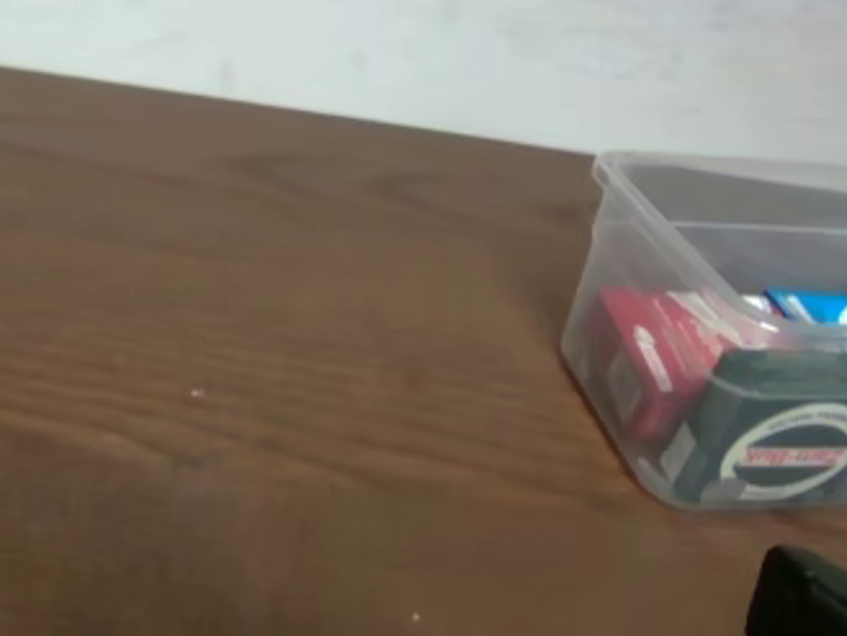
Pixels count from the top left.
1. Estimate the distance between the fingertips and the container @ (768, 410). Tell me briefly.
The container @ (768, 410) lies roughly 0.252 m from the fingertips.
